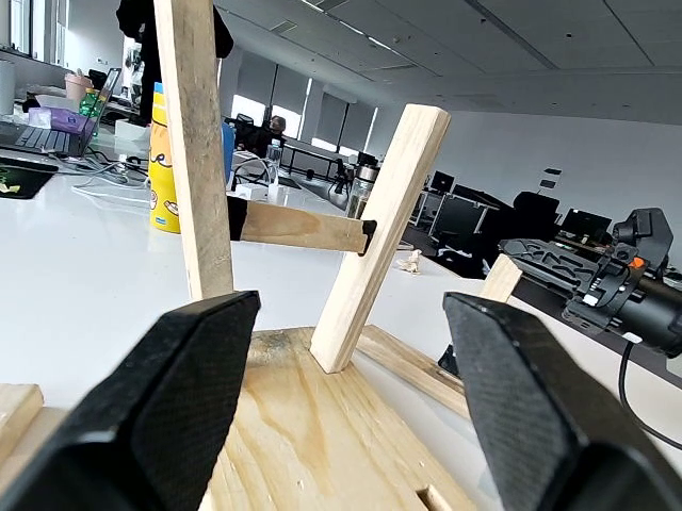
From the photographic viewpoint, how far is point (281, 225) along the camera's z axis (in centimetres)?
20.5

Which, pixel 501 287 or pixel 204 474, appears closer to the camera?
pixel 204 474

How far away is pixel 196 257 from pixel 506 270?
25.5 centimetres

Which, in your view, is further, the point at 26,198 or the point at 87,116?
the point at 87,116

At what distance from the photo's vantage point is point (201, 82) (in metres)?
0.146

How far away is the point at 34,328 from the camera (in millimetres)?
249

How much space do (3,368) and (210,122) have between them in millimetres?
216

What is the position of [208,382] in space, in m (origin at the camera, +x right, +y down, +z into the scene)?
(-0.029, 0.022, 0.067)

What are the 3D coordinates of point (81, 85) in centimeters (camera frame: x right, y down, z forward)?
(-93.5, -67.5, 112.3)

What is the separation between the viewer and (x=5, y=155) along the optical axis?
660 mm

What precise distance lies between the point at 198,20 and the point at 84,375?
230 millimetres

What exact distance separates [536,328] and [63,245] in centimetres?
49.5

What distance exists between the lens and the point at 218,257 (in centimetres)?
17.6

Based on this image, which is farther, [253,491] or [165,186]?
[165,186]

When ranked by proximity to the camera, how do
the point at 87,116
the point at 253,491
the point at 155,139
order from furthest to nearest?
the point at 87,116 → the point at 155,139 → the point at 253,491

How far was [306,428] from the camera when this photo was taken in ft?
0.657

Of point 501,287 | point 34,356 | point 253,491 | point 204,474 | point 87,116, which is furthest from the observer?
point 87,116

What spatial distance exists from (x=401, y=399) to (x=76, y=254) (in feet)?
1.300

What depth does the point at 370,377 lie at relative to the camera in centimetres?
31.0

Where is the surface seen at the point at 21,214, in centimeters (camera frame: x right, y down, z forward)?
(-44.1, -8.6, 43.2)

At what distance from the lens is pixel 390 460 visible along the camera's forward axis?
19.7 cm

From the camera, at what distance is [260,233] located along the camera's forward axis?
198mm

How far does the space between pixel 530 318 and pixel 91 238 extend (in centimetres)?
51.6
